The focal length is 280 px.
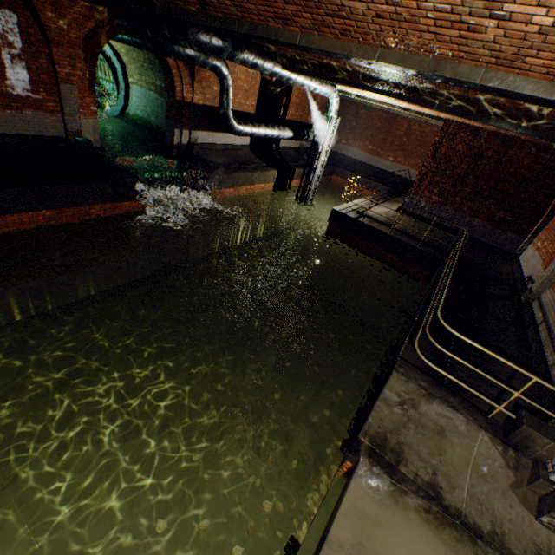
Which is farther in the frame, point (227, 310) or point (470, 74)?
point (227, 310)

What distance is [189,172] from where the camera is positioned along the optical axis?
11922mm

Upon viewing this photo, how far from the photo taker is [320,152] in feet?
46.8

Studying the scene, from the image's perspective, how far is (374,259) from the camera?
12383 millimetres

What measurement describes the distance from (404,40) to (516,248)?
11.5 m

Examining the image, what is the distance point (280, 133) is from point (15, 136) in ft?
33.2

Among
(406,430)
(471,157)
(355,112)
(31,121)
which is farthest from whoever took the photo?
(355,112)

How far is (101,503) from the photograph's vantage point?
6672 millimetres

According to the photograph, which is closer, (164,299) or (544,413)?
(544,413)

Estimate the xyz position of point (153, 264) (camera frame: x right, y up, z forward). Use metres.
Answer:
(-5.41, 0.59, 12.15)

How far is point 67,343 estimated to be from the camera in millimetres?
9297

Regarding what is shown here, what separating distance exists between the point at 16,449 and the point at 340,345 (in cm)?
1112

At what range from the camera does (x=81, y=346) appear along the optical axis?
31.0ft

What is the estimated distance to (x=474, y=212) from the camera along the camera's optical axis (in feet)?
37.9

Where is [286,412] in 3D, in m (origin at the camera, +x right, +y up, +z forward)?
(0.31, -4.57, 9.41)

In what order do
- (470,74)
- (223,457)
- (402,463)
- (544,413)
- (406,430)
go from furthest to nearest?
(223,457) → (544,413) → (406,430) → (402,463) → (470,74)

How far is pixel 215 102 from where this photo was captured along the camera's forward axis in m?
13.1

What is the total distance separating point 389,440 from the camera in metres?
4.09

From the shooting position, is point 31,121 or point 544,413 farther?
point 31,121

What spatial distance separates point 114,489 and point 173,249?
8.91 meters

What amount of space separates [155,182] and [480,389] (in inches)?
437

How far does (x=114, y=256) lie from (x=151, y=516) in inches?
321

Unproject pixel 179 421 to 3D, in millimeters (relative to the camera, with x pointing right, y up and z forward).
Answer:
(-3070, -4477, 8656)
